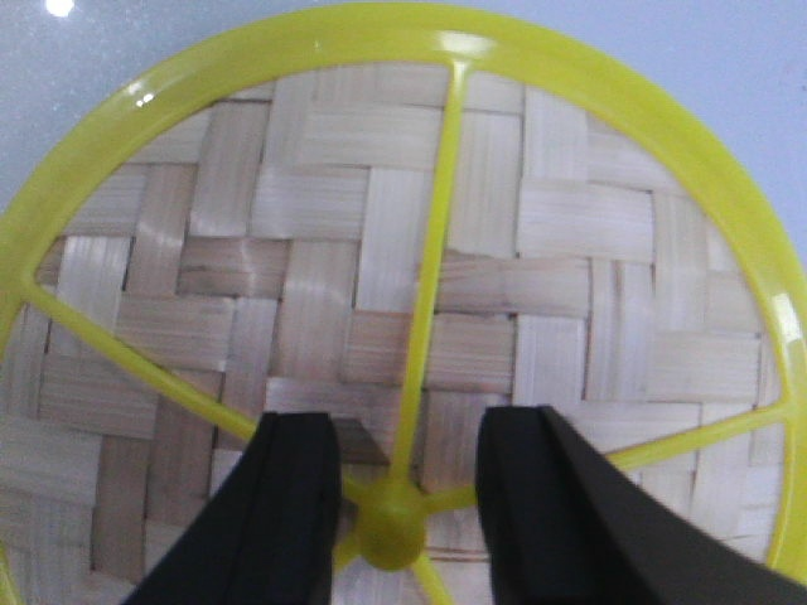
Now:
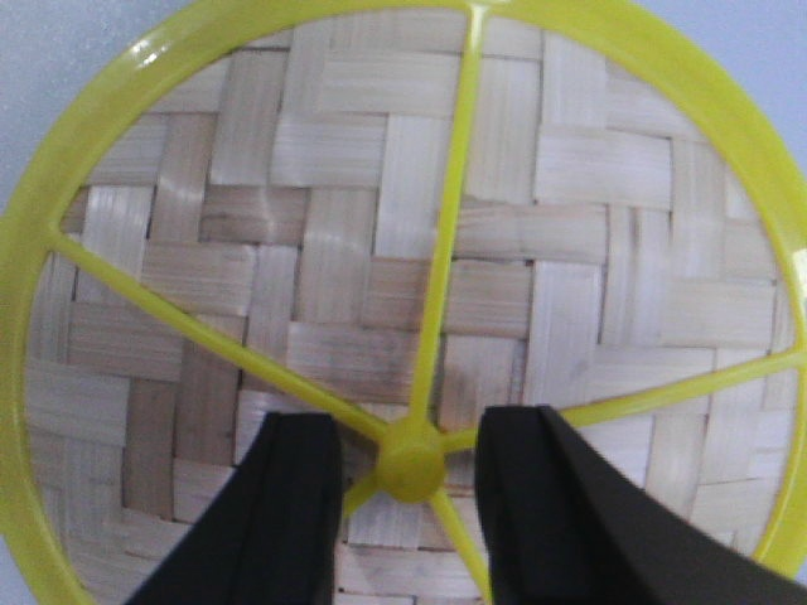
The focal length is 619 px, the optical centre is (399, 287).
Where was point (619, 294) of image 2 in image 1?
[604, 348]
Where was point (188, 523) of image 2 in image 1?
hidden
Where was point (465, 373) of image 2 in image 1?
[448, 431]
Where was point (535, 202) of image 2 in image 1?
[517, 255]
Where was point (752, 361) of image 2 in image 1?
[738, 415]
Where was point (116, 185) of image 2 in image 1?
[93, 236]
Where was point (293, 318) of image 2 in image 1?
[270, 373]
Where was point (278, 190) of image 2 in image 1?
[258, 242]
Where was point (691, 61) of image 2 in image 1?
[671, 116]
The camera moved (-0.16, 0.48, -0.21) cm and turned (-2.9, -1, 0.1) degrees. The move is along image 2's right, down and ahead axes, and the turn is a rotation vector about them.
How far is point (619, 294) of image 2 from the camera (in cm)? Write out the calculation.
In image 1: (604, 348)
Lens distortion: small
With the camera's turn undone = (604, 348) rotated by (2.9, 1, -0.1) degrees = (615, 316)
Disparity in y = 316 − 294 = 22 px
Pixels from centre = 316 − 287 = 29 px
Depth = (focal length × move down − pixels from centre × move ahead) / disparity = (619 × 0.48 − 29 × (-0.21)) / 22 = (297.12 − (-6.09)) / 22 = 303.21 / 22 = 13.8 cm
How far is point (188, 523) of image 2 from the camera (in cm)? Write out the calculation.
In image 1: hidden, so can't triangulate
Estimated depth ≈ 14.5 cm
